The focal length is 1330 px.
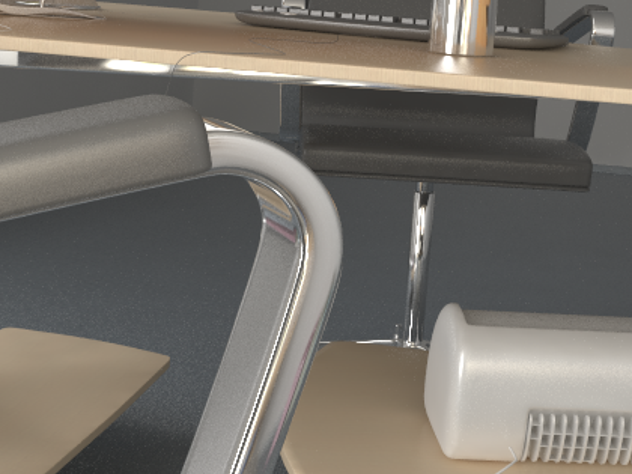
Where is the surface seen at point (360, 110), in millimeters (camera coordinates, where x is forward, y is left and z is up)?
(2677, -89, 255)

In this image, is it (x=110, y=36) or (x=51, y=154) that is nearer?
(x=51, y=154)

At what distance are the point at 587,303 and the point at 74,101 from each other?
6.92ft

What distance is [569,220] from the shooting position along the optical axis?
15.1 feet

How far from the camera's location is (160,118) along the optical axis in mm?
403

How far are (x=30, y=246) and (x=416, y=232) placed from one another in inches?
59.9

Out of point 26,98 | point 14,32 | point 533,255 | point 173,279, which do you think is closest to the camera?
point 14,32

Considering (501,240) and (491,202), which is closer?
(501,240)

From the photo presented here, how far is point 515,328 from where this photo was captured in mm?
1527

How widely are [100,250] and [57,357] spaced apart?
55.9 inches

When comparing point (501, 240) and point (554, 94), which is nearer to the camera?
point (554, 94)

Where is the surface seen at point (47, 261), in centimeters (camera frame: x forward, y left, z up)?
(353, 71, -6)

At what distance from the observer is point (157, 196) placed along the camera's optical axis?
14.9 feet

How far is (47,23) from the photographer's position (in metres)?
1.65

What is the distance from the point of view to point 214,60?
4.47 feet

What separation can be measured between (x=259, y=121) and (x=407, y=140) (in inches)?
153

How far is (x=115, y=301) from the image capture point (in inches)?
125

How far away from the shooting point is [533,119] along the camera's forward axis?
2694mm

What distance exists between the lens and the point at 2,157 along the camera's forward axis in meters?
0.38

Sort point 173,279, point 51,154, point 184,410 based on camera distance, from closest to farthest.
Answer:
point 51,154 → point 184,410 → point 173,279

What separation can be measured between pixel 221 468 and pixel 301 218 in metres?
0.09

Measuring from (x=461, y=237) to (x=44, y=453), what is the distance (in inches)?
98.5

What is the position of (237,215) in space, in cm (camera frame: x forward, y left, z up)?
(429, 25, 7)
